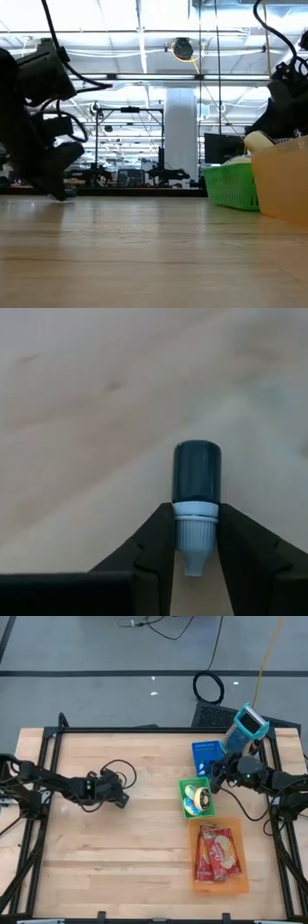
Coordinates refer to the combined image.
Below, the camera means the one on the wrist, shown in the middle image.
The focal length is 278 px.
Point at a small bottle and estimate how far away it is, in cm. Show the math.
Position in the image: (198, 475)
Edge pixels: (194, 576), (197, 441)
Span in the image = √((197 − 194)² + (576 − 441)²) = 135 px
True span ≈ 4.9 cm
Distance = focal length × true span / span in the image = 278 × 4.9 / 135 = 10.1 cm
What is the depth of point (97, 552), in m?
0.112
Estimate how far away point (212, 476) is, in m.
0.103
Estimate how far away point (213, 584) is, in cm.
10.6
